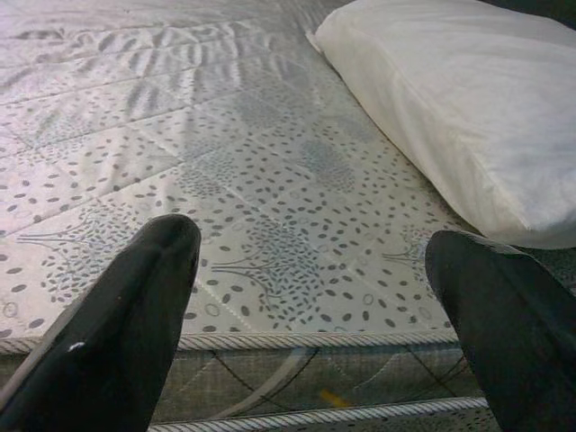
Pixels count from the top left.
i need the depth for the spot at (292, 188)
(A) 22in (B) 15in
Answer:
B
Estimate how far from the lens the spot at (57, 17) is.
(A) 25in (B) 44in
Answer:
A
Please tell me the depth of the spot at (87, 243) as seen from the camera.
(A) 11in (B) 24in
Answer:
A
Range to the spot at (330, 287)?
(A) 16in (B) 23in (C) 12in
Answer:
C
Judge whether the spot at (526, 238) lies more than 4.7in away from the camera.
(A) No (B) Yes
Answer:
B
Out of the spot at (124, 321) and the spot at (486, 225), which is closer in?
(A) the spot at (486, 225) (B) the spot at (124, 321)
Answer:
B
